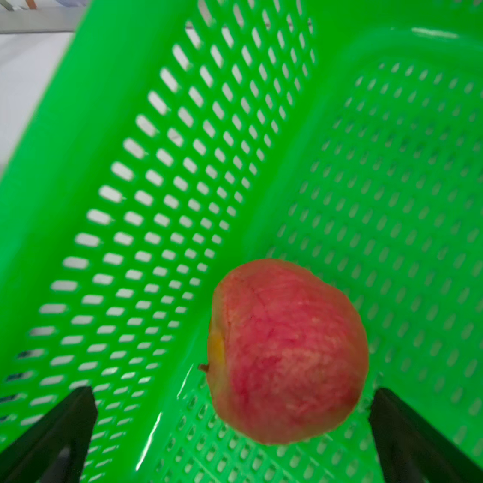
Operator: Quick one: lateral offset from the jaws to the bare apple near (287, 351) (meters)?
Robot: Right by 0.015 m
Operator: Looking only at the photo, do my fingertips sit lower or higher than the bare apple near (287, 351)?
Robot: Lower
